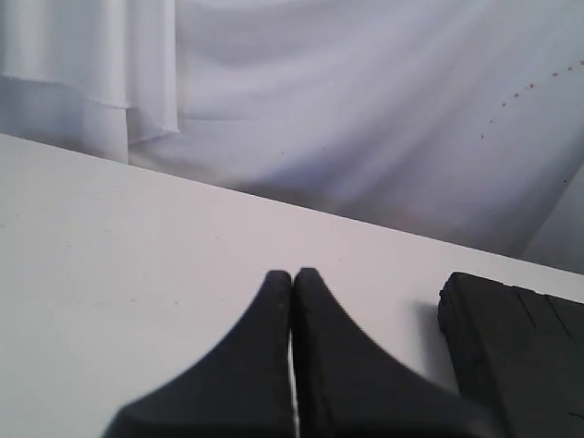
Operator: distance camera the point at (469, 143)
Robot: About 85.6 centimetres
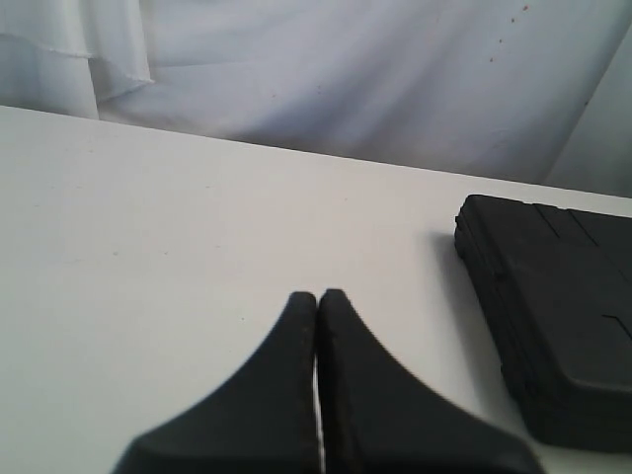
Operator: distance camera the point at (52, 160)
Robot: About 57.1 centimetres
